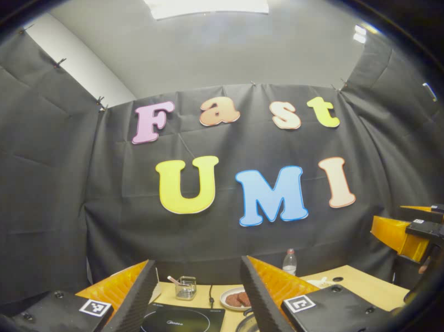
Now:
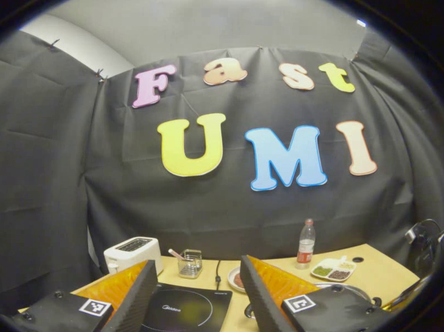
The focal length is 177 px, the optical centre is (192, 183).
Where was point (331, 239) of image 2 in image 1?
[311, 264]
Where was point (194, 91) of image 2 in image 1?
[190, 132]
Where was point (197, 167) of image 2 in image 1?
[192, 205]
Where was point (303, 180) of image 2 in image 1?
[286, 216]
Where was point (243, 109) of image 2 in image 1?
[234, 151]
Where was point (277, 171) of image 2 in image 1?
[263, 209]
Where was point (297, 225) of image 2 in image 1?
[280, 254]
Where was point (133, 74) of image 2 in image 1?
[133, 107]
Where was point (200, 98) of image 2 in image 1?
[195, 139]
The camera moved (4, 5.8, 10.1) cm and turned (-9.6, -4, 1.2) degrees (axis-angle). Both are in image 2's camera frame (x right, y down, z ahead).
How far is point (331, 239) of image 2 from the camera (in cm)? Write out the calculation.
In image 1: (311, 264)
Lens distortion: too large to triangulate
Depth ≈ 60.0 cm
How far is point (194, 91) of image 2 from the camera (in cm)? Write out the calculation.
In image 1: (190, 132)
Lens distortion: too large to triangulate
Depth ≈ 87.2 cm
